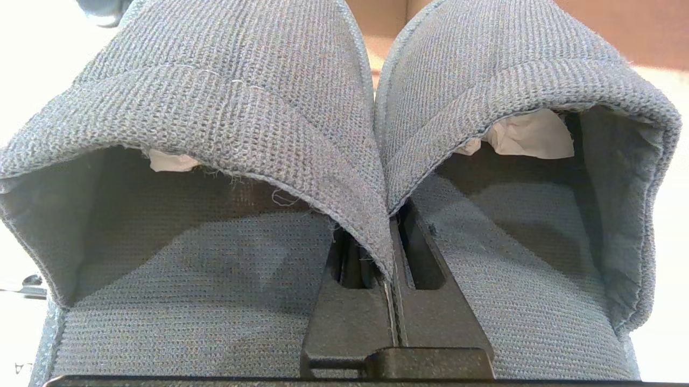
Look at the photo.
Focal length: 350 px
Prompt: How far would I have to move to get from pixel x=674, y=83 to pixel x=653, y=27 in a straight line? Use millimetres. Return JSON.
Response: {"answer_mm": 140}

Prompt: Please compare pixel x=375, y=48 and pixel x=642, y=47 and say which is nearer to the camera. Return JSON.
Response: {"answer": "pixel x=375, y=48"}

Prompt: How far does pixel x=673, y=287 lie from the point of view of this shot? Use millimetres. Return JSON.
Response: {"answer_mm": 670}

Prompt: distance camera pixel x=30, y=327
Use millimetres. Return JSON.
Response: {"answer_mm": 589}

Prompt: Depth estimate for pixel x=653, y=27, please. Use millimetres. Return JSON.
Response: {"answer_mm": 784}

